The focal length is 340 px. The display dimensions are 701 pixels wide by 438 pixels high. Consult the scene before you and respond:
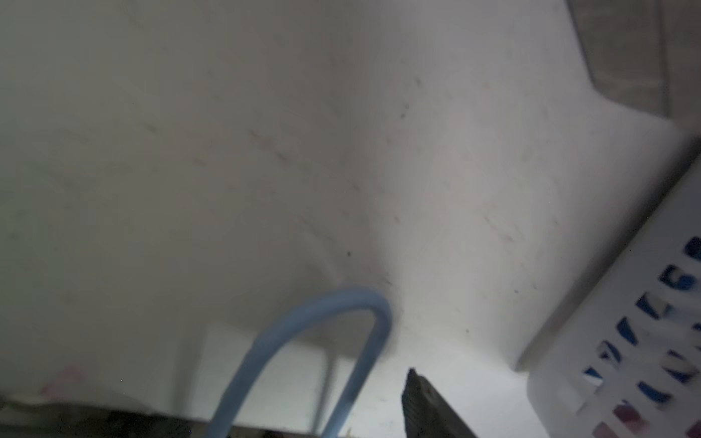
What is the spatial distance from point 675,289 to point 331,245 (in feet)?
0.40

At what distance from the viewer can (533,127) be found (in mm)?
88

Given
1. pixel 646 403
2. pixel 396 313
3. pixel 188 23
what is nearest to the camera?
pixel 188 23

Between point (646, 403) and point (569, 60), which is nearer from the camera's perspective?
point (569, 60)

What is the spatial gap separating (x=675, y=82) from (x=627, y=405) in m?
0.11

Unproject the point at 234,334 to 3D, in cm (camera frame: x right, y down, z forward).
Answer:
(-2.6, 2.4, 7.4)

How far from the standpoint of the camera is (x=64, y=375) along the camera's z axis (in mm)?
57

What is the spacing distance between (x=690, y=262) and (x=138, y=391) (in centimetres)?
16.7

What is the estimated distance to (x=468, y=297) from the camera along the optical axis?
0.12 metres

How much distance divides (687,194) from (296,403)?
0.487 ft

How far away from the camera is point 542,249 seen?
12.3cm

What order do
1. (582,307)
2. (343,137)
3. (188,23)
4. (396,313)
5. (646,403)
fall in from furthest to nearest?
1. (582,307)
2. (646,403)
3. (396,313)
4. (343,137)
5. (188,23)

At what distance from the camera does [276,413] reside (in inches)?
3.83

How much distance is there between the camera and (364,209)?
0.246 feet

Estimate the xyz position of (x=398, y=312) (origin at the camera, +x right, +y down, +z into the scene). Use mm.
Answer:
(13, 25, 102)

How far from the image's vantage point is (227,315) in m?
0.07

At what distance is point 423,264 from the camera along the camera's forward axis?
96 mm

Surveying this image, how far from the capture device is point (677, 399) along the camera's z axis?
4.75 inches

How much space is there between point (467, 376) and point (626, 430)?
4.7 cm

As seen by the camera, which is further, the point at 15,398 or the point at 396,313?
the point at 396,313

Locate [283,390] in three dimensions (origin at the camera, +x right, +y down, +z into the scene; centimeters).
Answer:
(-1.9, 4.4, 9.3)

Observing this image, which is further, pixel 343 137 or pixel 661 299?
pixel 661 299
